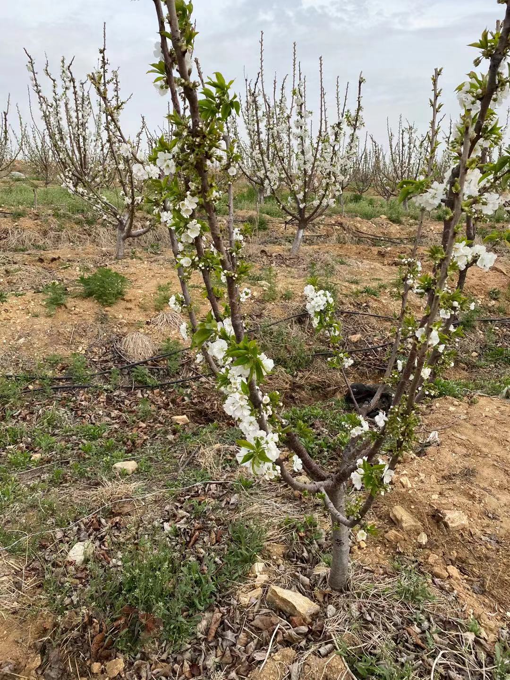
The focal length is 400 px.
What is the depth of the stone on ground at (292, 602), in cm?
227.9
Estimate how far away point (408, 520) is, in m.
2.783
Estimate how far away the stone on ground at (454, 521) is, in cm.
270.3
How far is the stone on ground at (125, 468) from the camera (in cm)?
343.9
